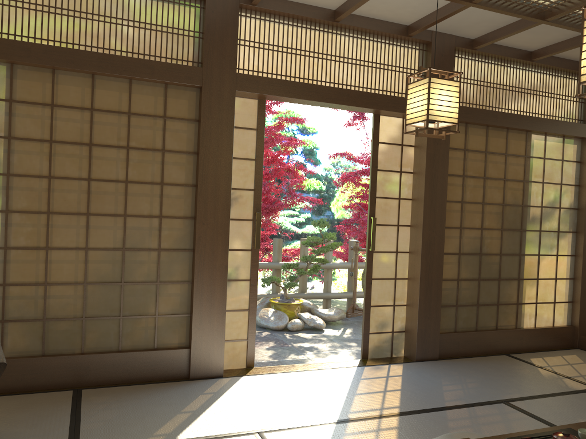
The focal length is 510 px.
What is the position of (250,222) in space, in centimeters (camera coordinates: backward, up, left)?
(-420, -3, 35)

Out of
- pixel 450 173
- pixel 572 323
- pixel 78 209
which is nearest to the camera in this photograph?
pixel 78 209

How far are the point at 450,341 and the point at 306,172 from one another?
401cm

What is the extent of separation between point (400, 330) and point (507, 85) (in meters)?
2.62

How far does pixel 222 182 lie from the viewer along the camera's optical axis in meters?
3.90

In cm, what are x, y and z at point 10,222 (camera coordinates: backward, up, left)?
(-345, -2, 193)

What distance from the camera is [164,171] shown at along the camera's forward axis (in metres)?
3.82

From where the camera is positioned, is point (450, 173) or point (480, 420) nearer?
point (480, 420)

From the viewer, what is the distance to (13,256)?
3469 millimetres

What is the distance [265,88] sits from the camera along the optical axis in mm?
4001

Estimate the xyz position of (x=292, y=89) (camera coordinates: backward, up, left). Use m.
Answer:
(-4.09, 1.05, 0.00)

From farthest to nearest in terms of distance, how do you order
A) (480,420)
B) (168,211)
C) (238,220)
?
(238,220) → (168,211) → (480,420)

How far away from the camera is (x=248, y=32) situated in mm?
4025

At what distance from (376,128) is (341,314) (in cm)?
276

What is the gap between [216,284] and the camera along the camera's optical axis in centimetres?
390

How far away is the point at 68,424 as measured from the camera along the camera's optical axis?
117 inches

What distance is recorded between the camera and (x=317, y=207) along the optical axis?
36.2ft

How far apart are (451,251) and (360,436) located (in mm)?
2352

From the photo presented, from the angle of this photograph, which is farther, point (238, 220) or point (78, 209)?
point (238, 220)

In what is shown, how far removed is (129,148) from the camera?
12.2 ft

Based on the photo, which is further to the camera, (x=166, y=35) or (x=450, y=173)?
(x=450, y=173)

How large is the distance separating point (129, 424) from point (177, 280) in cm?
116

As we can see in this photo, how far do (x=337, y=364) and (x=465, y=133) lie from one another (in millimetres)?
2474
